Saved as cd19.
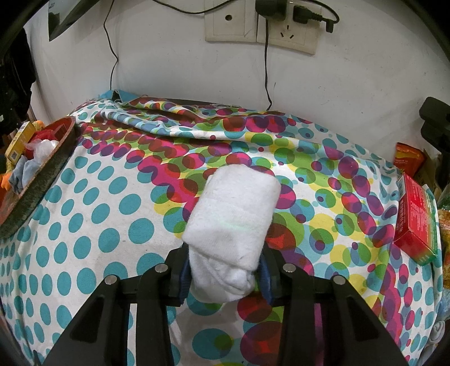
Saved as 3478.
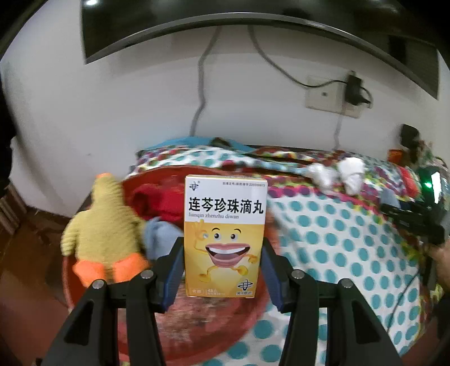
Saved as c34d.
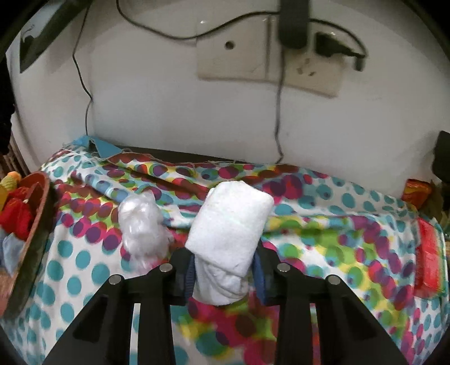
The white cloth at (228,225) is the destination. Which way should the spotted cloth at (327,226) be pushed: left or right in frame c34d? Left.
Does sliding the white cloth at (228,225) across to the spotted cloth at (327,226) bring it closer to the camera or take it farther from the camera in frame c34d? Farther.
